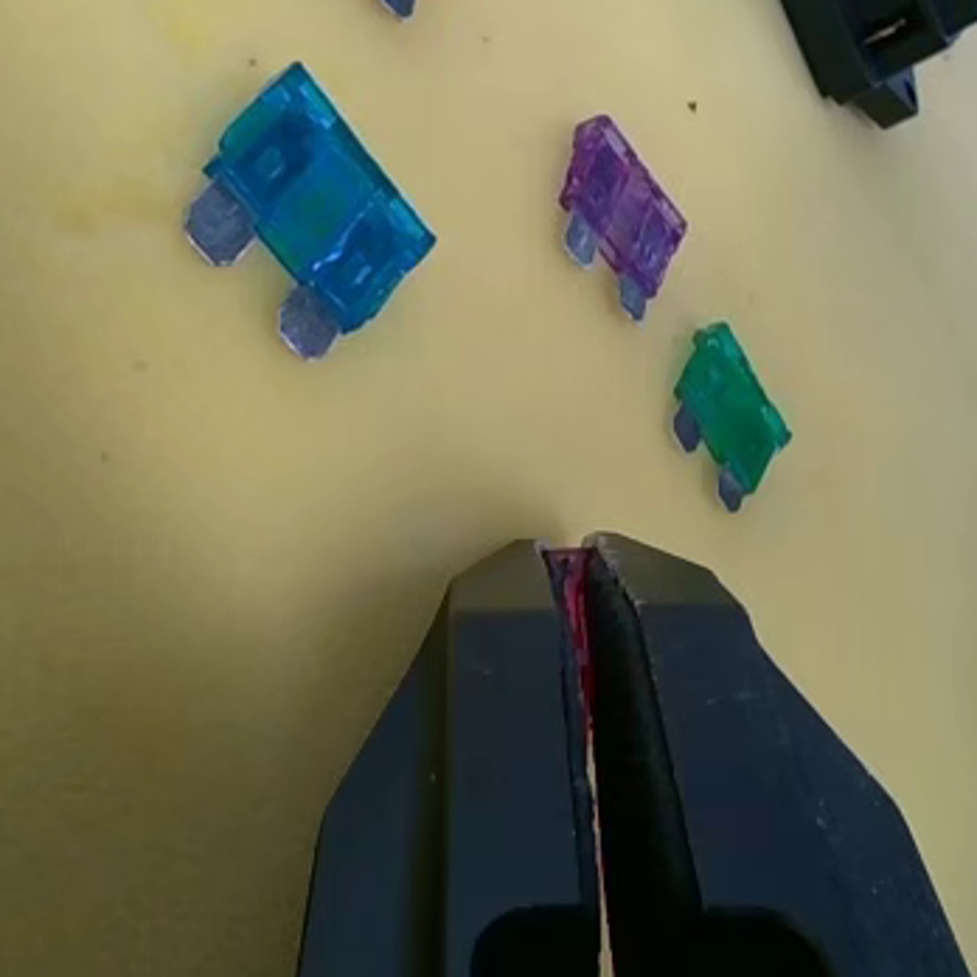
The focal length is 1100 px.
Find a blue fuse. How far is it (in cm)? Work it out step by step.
Position in the image: (296, 183)
Edges: (226, 132), (386, 301)
Size in pixels = √((386 - 226)² + (301 - 132)²) = 233 px
Actual size ≈ 1.9 cm
Distance = focal length × actual size / size in pixels = 1100 × 1.9 / 233 = 9.0 cm
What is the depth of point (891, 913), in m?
0.060
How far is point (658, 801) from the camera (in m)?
0.064
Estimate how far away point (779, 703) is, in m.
0.071
